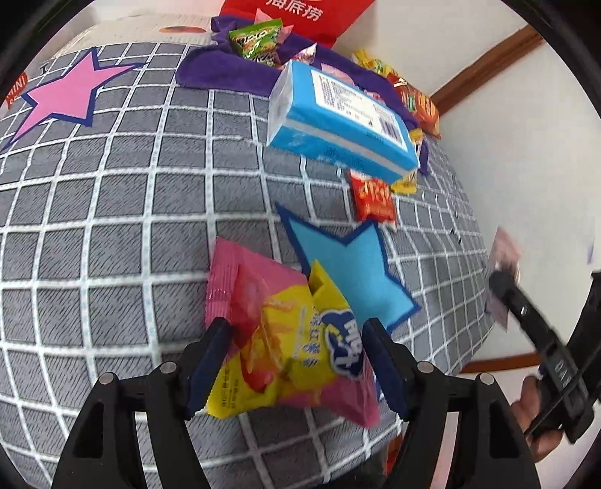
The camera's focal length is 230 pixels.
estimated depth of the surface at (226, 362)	10.0 cm.
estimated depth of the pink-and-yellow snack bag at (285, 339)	9.8 cm.
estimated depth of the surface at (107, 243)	10.4 cm.
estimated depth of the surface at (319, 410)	13.4 cm.
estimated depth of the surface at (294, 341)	9.9 cm.
